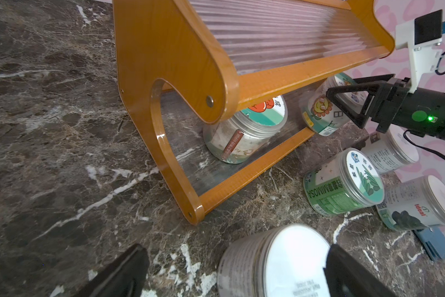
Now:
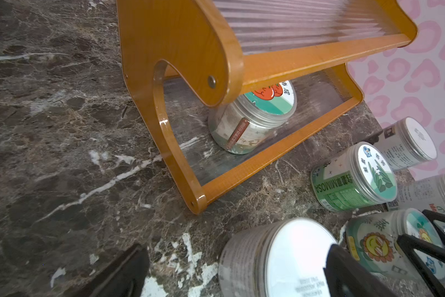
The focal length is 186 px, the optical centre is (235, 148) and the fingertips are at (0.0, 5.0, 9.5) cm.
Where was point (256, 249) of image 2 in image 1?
[254, 256]
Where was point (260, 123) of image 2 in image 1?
[253, 134]
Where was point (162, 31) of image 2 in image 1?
[162, 54]
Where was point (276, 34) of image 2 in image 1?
[266, 53]
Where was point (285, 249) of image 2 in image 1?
[281, 254]
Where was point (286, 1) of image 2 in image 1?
[273, 21]
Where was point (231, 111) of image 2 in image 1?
[225, 123]
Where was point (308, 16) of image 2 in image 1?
[294, 34]
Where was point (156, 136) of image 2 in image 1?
[152, 149]
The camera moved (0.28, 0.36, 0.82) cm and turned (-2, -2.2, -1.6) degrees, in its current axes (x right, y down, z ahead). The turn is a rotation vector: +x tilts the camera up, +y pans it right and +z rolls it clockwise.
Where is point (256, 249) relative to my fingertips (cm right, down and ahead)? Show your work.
Match in image 1: (254, 256)
Lens distortion: small
Corrected for the turn = (254, 256) rotated by (2, 2.2, 1.6) degrees = (258, 249)
Shift in x = 258 - 256 = 2 px, too small to triangulate
Estimated depth ≈ 15.0 cm
Right of the camera ≈ 1.8 cm
Down from the camera ≈ 7.7 cm
From the fingertips = (right, down, depth) - fingertips = (1.8, 7.7, 15.0) - (0.0, 5.0, 9.5) = (1.8, 2.7, 5.5) cm
Would the fingertips close on that exact spot? no
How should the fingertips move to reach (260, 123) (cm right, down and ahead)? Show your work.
Match in image 1: (253, 134)
Lens distortion: small
Corrected for the turn = (253, 134) rotated by (2, 2.2, 1.6) degrees = (261, 128)
Shift in y = 128 - 123 = 5 px, too small to triangulate
Estimated depth ≈ 19.6 cm
Right of the camera = (x - centre x) * depth / focal length = (260 - 235) * 19.6 / 186 = 2.6 cm
Down from the camera = (y - centre y) * depth / focal length = (123 - 148) * 19.6 / 186 = -2.6 cm
From the fingertips = (right, down, depth) - fingertips = (2.6, -2.6, 19.6) - (0.0, 5.0, 9.5) = (2.6, -7.6, 10.1) cm
Would the fingertips close on that exact spot? no
